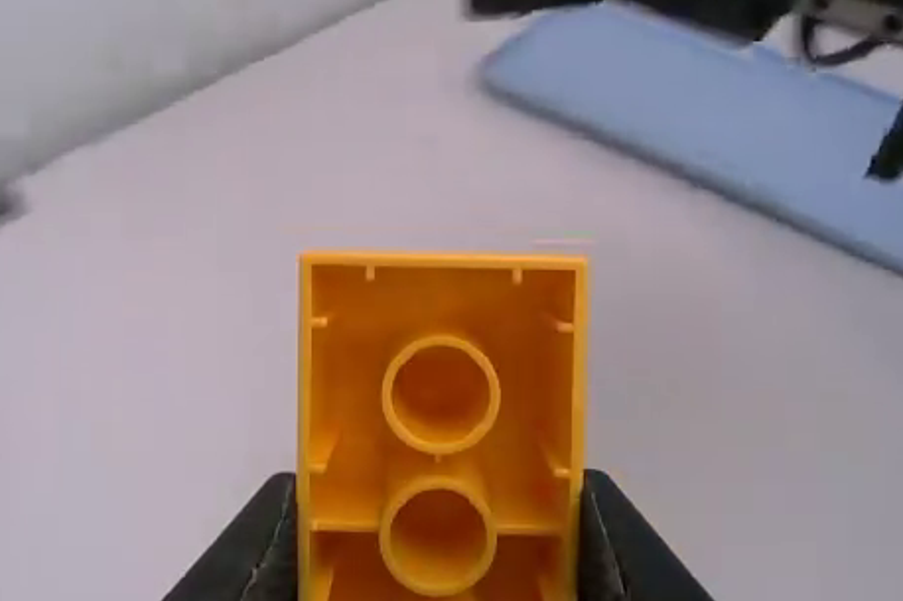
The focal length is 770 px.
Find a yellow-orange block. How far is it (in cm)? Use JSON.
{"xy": [442, 379], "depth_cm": 8.8}
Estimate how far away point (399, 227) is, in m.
0.490
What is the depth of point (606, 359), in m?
0.429
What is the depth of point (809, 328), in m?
0.474
